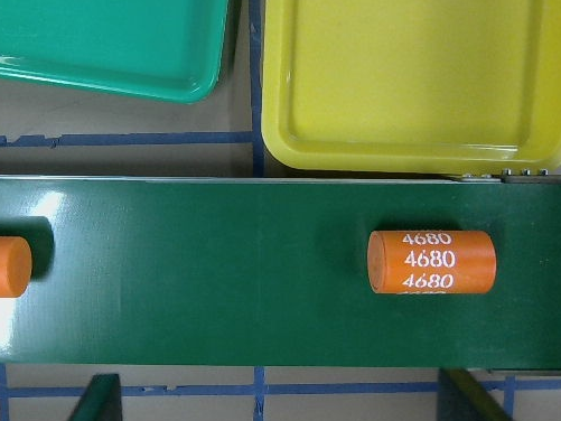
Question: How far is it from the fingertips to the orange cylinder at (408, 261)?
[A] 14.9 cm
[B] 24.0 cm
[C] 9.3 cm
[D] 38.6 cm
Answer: [B]

